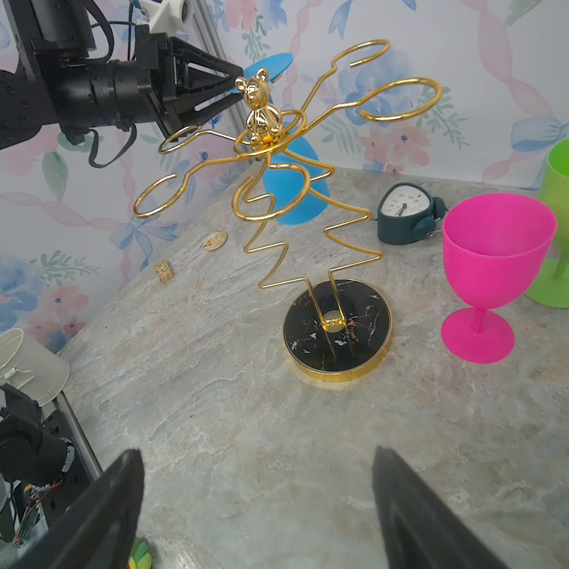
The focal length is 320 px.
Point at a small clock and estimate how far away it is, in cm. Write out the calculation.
Pixel: (409, 212)
Opposite edges: (380, 202), (433, 232)
Size in the image = √((433 − 380)² + (232 − 202)²) = 61 px
Actual size ≈ 9.1 cm
Depth = focal length × actual size ÷ size in the image = 320 × 9.1 ÷ 61 = 47.7 cm
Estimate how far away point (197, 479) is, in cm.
41.2
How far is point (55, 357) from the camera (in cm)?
62.0
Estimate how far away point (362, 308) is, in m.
0.456
